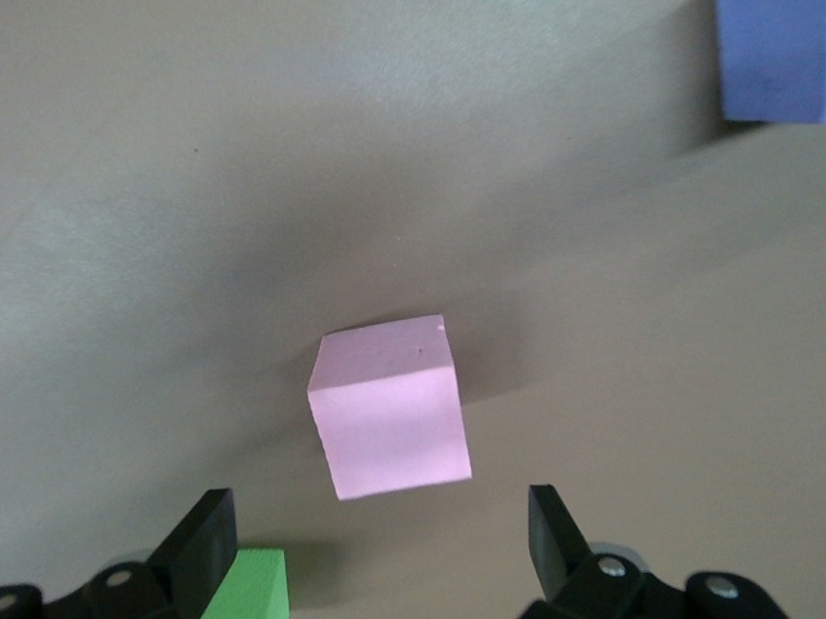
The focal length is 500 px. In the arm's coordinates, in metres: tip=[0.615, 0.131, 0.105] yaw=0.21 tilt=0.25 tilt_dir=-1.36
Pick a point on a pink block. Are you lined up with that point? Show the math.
Pink block: pixel (382, 392)
Going straight down, the gripper lands at: (388, 422)
Offset right in the image ≈ -0.001 m
Offset up in the image ≈ 0.014 m
Image right, in the arm's axes = (cos(yaw), sin(yaw)) = (cos(0.21), sin(0.21)) = (0.978, 0.208)
Image up, in the arm's axes = (-sin(yaw), cos(yaw)) = (-0.208, 0.978)
Move = offset right × image right + offset up × image up = -0.001 × (0.978, 0.208) + 0.014 × (-0.208, 0.978) = (-0.004, 0.013) m
Target = tip + move = (0.615, 0.131) + (-0.004, 0.013) = (0.611, 0.144) m
Distance to move = √((-0.004)² + 0.013²) = 0.014 m
Lined up (within 0.02 m)? 0.014 < 0.02, so yes
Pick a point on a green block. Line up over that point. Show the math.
Green block: pixel (251, 592)
Going straight down, the gripper lands at: (388, 422)
Offset right in the image ≈ -0.089 m
Offset up in the image ≈ -0.148 m
Image right, in the arm's axes = (cos(yaw), sin(yaw)) = (cos(0.21), sin(0.21)) = (0.978, 0.208)
Image up, in the arm's axes = (-sin(yaw), cos(yaw)) = (-0.208, 0.978)
Move = offset right × image right + offset up × image up = -0.089 × (0.978, 0.208) + (-0.148) × (-0.208, 0.978) = (-0.056, -0.163) m
Target = tip + move = (0.615, 0.131) + (-0.056, -0.163) = (0.559, -0.032) m
Distance to move = √((-0.056)² + (-0.163)²) = 0.172 m
Lined up before moving (within 0.02 m)? 0.172 ≥ 0.02, so no
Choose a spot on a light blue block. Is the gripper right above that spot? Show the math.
Light blue block: pixel (772, 39)
Going straight down, the gripper lands at: (388, 422)
Offset right in the image ≈ 0.143 m
Offset up in the image ≈ 0.140 m
Image right, in the arm's axes = (cos(yaw), sin(yaw)) = (cos(0.21), sin(0.21)) = (0.978, 0.208)
Image up, in the arm's axes = (-sin(yaw), cos(yaw)) = (-0.208, 0.978)
Move = offset right × image right + offset up × image up = 0.143 × (0.978, 0.208) + 0.140 × (-0.208, 0.978) = (0.111, 0.167) m
Target = tip + move = (0.615, 0.131) + (0.111, 0.167) = (0.726, 0.298) m
Distance to move = √(0.111² + 0.167²) = 0.201 m
Lined up (within 0.02 m)? 0.201 ≥ 0.02, so no
